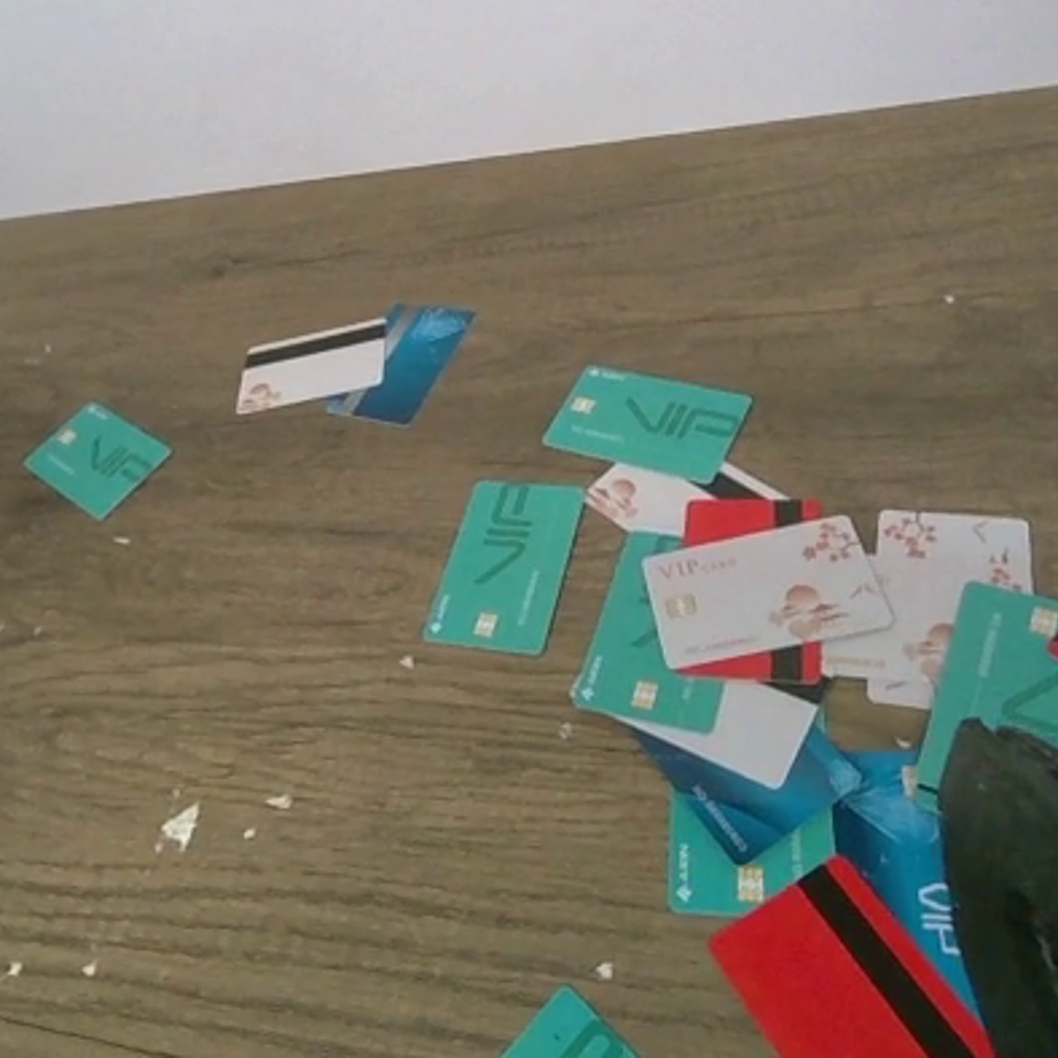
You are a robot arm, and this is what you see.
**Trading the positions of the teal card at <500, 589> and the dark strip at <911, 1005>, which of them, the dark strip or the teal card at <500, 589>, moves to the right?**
The teal card

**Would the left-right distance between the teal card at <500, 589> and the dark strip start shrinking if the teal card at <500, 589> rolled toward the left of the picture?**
No

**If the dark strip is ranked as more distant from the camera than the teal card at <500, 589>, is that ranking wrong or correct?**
Wrong

